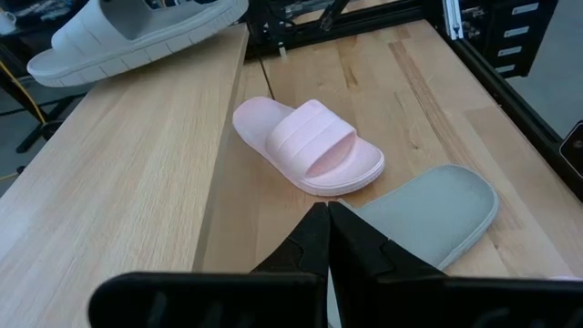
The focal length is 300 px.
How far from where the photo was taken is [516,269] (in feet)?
0.86

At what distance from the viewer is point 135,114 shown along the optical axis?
299 mm

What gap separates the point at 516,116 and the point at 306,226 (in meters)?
0.41

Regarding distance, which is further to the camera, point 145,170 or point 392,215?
point 392,215

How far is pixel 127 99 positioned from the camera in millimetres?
325

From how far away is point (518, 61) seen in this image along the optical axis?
65.4 cm

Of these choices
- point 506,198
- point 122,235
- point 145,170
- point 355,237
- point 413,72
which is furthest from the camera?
point 413,72

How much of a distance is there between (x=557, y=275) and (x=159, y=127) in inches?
14.76

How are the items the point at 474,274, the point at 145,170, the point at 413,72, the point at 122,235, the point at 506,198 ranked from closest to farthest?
the point at 122,235
the point at 145,170
the point at 474,274
the point at 506,198
the point at 413,72

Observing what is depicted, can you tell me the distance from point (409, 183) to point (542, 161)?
0.16m

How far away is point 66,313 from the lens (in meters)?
0.16

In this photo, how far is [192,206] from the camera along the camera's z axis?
0.20 meters

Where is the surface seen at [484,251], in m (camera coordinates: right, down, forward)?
(0.181, 0.080, 0.277)

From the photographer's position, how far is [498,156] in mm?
344

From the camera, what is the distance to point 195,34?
0.32 m

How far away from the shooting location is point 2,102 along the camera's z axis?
9.880 ft

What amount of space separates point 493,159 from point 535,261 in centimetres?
12.4

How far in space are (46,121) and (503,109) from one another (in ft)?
10.87

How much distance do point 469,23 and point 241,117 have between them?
20.44 inches

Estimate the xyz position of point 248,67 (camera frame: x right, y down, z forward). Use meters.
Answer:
(-0.098, -0.213, 0.633)

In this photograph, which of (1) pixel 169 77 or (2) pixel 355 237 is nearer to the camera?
(2) pixel 355 237

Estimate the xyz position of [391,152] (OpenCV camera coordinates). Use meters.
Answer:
(0.127, -0.019, 0.384)

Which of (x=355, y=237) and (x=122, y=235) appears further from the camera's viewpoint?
(x=122, y=235)
